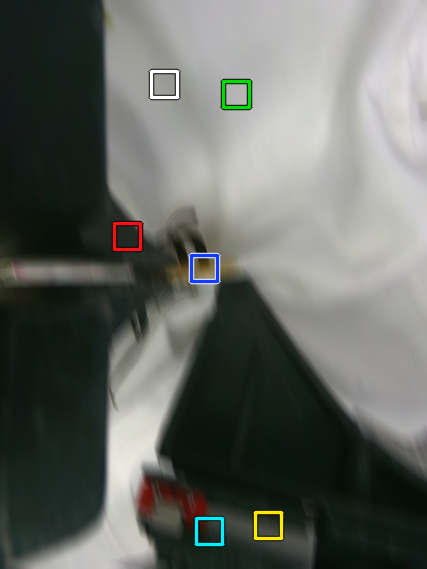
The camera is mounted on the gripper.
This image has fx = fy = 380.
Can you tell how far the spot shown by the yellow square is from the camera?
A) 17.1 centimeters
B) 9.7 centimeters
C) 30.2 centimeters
B)

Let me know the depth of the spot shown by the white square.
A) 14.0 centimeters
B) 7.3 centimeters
A)

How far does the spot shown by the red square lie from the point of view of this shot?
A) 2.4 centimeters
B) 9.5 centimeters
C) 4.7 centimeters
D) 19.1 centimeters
B)

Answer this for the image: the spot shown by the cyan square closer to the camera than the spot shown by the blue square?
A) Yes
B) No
A)

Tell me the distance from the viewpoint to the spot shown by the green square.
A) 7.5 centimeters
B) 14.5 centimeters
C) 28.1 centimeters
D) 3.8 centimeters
B)

